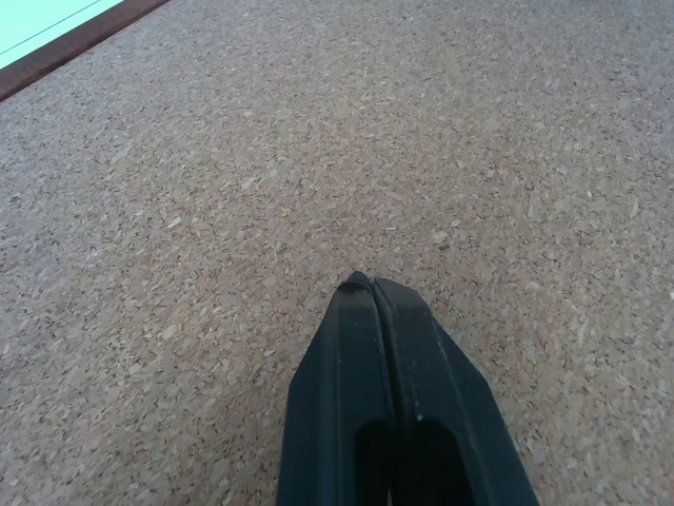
What depth does the camera see the surface at (561,143) at? Reply in plain English. Answer: It's 14cm away.
Can you tell how far the surface at (108,285) is from the camera? Reply in plain English. Answer: 11cm.
distance from camera to the surface at (529,120)? Reply in plain English. Answer: Around 15cm.
